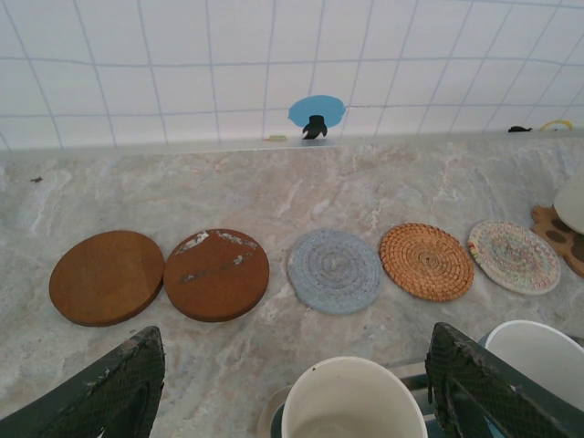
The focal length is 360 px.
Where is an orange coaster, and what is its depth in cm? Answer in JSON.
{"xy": [424, 259], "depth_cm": 41.1}
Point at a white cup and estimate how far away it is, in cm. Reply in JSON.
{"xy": [348, 397], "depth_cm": 25.4}
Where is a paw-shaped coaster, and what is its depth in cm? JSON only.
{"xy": [567, 242], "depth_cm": 44.3}
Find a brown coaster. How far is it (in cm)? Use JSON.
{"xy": [106, 280], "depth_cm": 35.4}
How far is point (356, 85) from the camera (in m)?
0.535
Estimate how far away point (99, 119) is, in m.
0.506
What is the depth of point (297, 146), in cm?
55.6
